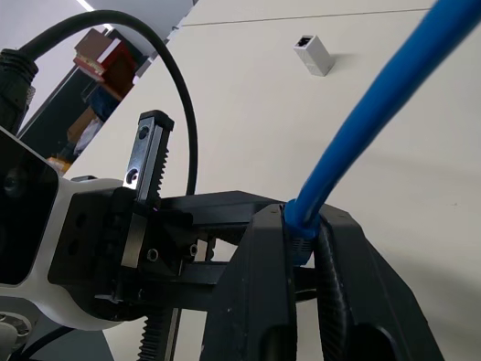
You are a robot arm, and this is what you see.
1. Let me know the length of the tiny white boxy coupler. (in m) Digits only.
0.040
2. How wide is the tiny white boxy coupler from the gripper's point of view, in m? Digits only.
0.022
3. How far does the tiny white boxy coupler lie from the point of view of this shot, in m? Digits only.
0.310
